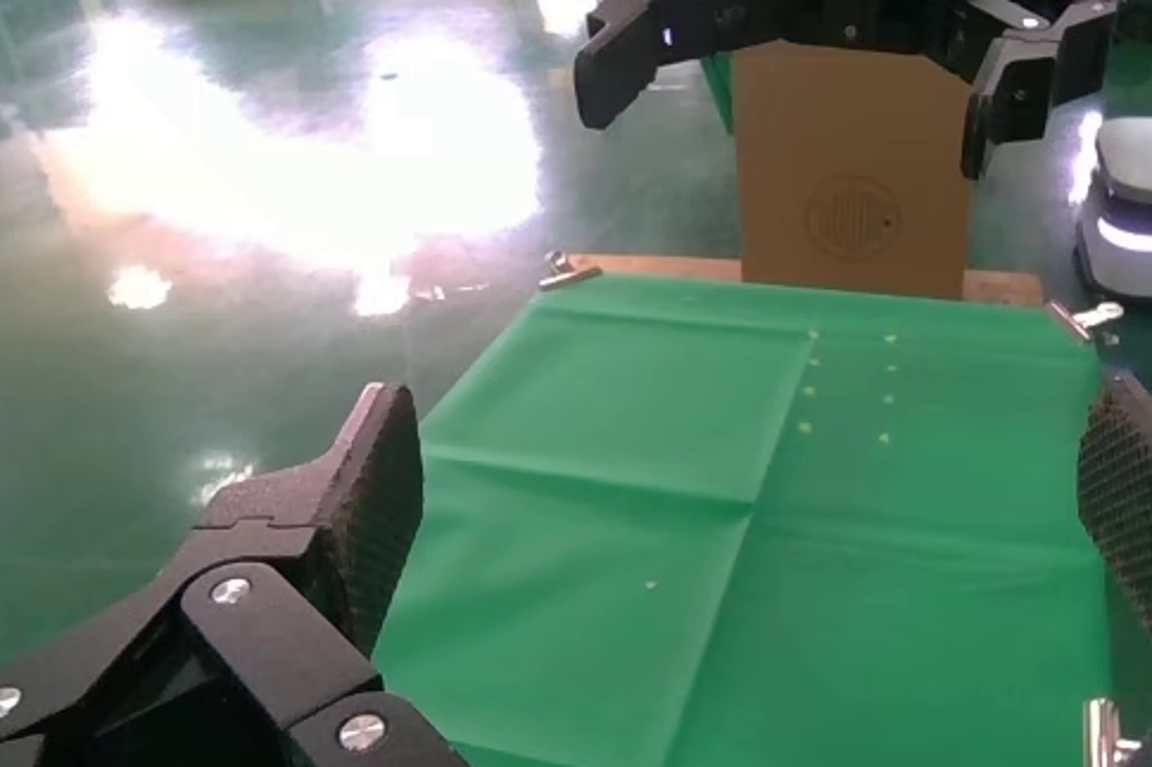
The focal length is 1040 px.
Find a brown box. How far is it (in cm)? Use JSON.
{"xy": [851, 115], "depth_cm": 156.1}
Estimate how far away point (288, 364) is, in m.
2.244
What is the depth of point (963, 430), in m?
0.927
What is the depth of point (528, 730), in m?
0.653
